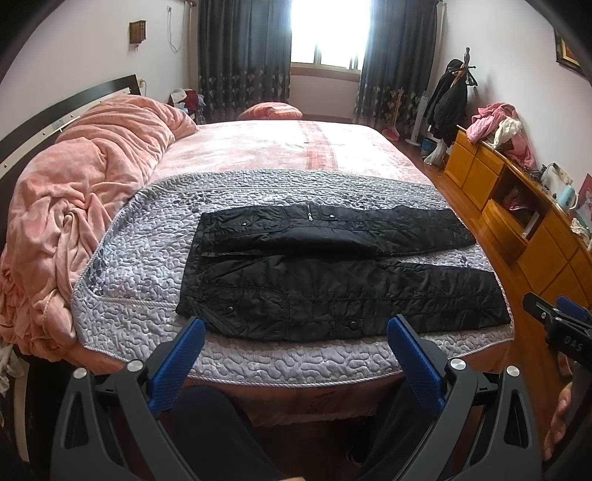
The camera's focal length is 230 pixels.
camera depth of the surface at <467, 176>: 176.6 cm
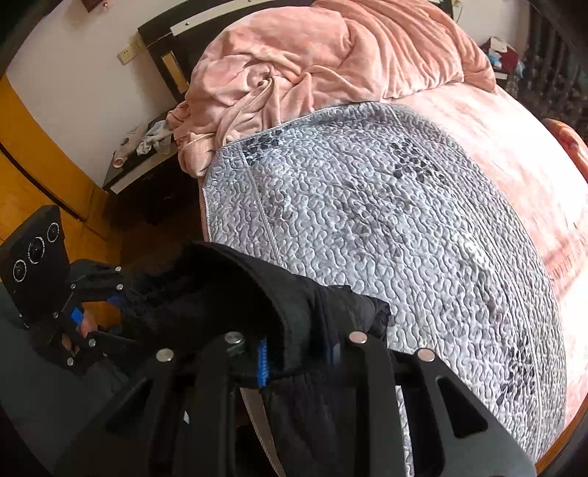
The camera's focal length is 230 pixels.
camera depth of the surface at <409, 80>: 58.6 cm
